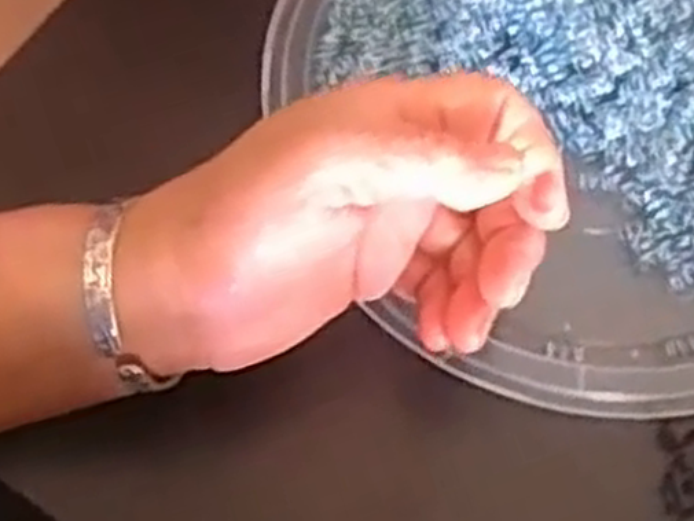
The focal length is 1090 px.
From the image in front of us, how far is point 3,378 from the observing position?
1.024 ft

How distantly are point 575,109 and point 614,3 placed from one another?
43mm

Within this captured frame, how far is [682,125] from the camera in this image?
0.393m

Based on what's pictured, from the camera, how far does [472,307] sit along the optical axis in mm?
324

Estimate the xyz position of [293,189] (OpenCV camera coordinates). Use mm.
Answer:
(-14, -19, 282)

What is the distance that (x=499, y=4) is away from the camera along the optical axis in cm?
40.7

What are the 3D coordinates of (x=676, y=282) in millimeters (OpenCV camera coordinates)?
(113, 7, 379)

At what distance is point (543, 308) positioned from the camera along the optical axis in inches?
14.68

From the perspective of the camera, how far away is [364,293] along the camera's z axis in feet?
1.166

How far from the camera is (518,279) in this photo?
32.0cm

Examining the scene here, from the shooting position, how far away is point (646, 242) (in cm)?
38.4

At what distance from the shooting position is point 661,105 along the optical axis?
394mm

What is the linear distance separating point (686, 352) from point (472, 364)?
0.073m

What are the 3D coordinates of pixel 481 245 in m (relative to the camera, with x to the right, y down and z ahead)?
(0.041, -0.005, 0.330)

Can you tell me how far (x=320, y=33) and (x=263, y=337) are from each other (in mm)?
140
